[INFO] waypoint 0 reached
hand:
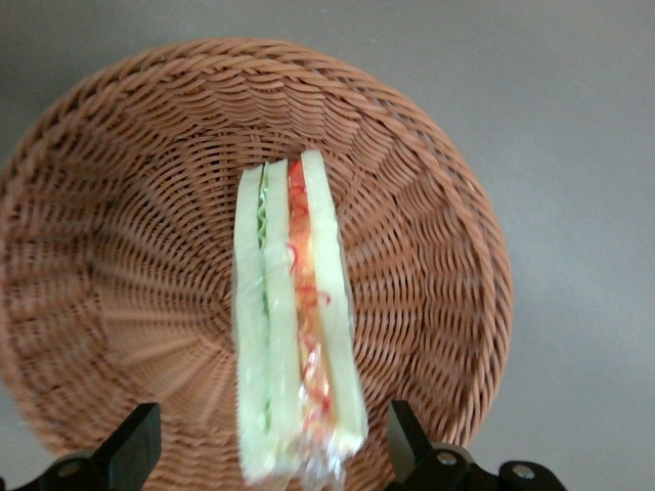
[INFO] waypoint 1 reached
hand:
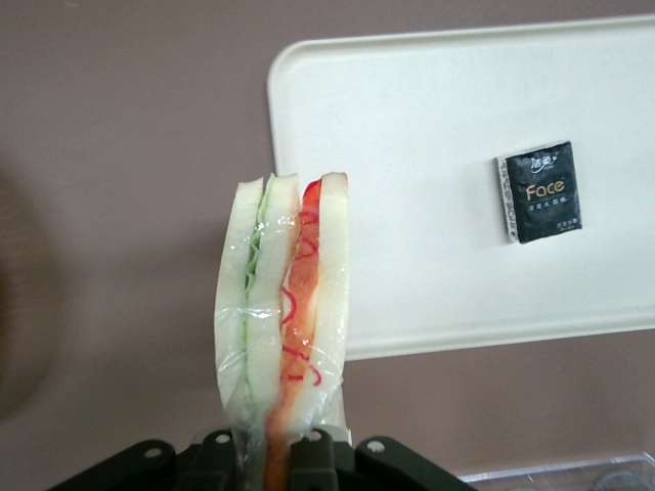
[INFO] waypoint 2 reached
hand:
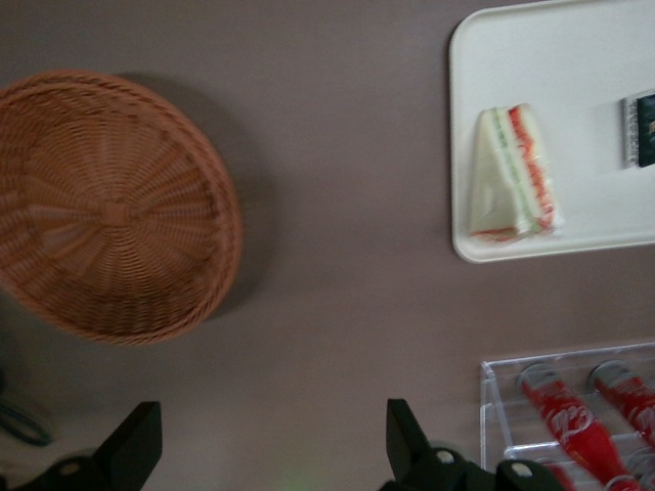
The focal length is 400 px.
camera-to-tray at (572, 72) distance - 16.1 in
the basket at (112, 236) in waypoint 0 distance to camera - 9.8 in
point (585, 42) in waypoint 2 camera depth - 15.8 in
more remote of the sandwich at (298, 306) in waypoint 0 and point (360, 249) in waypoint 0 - point (360, 249) in waypoint 0
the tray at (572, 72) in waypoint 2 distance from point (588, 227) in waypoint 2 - 6.9 in
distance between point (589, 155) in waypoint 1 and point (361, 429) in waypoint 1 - 12.8 in
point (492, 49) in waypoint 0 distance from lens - 9.1 in
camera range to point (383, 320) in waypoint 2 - 20.1 in
